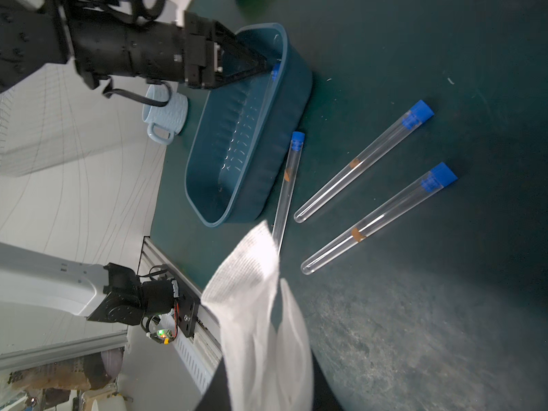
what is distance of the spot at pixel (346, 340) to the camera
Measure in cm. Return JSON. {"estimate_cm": 22.2}
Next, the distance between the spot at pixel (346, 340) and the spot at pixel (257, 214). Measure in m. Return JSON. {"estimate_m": 0.173}
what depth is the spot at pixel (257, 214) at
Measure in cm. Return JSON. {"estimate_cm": 32.2}
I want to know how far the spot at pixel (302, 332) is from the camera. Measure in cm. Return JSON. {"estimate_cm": 8.3}
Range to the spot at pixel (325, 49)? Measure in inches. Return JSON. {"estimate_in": 11.2}
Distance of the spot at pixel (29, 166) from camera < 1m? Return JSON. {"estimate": true}
